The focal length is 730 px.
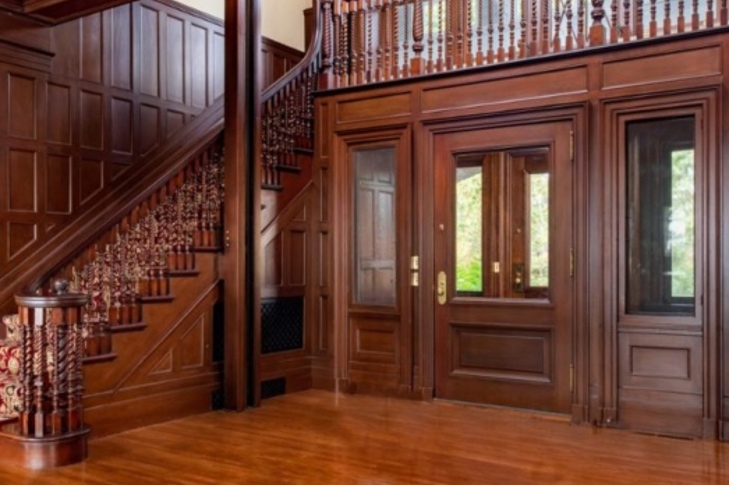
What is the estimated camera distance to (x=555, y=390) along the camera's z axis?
558 cm

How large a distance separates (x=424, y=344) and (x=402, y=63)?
8.42 feet

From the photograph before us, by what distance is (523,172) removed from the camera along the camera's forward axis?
5792 mm

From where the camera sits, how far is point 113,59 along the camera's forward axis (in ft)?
21.2

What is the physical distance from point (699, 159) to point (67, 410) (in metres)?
4.40

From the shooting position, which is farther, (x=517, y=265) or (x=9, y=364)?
(x=517, y=265)

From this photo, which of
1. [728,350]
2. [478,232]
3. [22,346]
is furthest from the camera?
[478,232]

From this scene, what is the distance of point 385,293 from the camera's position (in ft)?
21.0

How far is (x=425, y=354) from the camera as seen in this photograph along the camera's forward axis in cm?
613

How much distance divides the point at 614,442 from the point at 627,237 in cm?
145

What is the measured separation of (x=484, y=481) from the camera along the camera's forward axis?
390 centimetres

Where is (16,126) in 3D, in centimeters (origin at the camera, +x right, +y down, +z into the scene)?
(-273, -91, 566)

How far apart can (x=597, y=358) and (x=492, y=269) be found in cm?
106

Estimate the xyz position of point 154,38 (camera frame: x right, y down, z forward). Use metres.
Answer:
(-1.99, -1.93, 6.82)

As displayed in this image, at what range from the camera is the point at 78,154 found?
6.17 meters

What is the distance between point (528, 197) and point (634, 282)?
1.03 metres

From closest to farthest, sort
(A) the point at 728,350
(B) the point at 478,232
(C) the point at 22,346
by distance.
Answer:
(C) the point at 22,346
(A) the point at 728,350
(B) the point at 478,232

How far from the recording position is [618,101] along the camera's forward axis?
17.4ft

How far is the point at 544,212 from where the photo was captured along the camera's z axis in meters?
5.72

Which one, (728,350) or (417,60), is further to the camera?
(417,60)

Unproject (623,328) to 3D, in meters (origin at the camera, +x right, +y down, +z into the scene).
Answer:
(1.86, 0.61, 5.27)

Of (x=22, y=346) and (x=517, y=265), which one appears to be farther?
(x=517, y=265)

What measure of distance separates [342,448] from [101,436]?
1594mm
